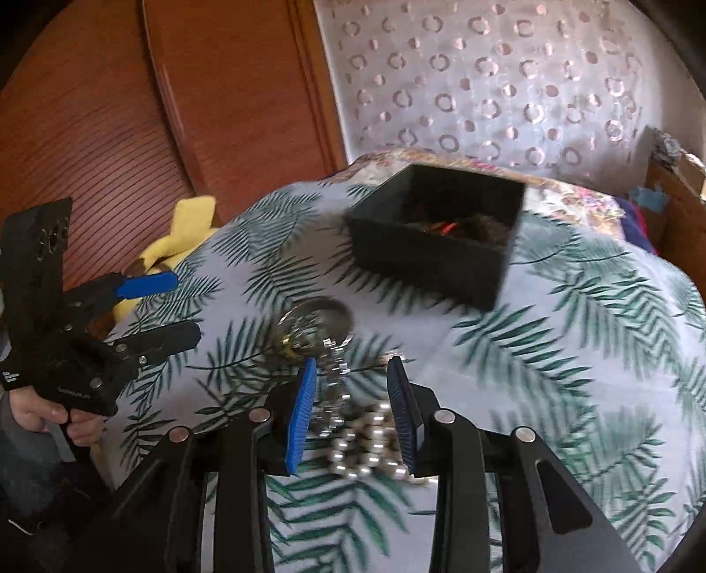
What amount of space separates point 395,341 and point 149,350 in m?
0.15

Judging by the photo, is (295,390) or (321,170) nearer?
(295,390)

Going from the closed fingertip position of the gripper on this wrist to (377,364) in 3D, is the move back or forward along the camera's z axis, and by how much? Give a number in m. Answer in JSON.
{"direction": "forward", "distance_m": 0.046}

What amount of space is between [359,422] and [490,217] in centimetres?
22.2

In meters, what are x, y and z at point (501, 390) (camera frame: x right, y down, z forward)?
(0.091, 0.057, 0.141)

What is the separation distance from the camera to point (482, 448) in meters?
0.07

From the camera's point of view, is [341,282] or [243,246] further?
[243,246]

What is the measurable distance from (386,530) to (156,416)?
196 millimetres

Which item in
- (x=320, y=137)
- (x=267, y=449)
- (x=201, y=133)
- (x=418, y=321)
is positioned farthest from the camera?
(x=320, y=137)

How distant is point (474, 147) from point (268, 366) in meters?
2.06

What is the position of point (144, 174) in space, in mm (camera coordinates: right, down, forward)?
(-649, -385, 606)

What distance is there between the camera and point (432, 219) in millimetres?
270

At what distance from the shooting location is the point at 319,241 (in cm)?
29.5

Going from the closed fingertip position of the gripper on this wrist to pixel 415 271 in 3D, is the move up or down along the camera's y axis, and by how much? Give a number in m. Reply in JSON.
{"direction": "up", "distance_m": 0.056}

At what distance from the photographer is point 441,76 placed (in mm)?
1348

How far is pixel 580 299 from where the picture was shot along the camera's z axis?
6.60 inches

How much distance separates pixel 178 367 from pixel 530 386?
0.28 m

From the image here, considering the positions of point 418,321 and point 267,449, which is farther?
point 418,321

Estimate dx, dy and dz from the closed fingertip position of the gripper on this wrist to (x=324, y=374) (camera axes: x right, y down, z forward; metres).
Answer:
(-0.019, 0.015, 0.044)

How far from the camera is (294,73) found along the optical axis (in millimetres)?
895

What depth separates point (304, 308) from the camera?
22.4cm

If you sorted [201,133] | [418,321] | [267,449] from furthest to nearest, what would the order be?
[201,133], [418,321], [267,449]

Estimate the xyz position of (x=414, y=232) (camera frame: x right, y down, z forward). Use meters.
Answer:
(0.043, -0.044, 0.178)

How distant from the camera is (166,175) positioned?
2.206 ft

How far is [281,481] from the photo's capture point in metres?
0.13

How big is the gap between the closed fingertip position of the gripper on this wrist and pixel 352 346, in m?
0.06

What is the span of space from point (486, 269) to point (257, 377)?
175 millimetres
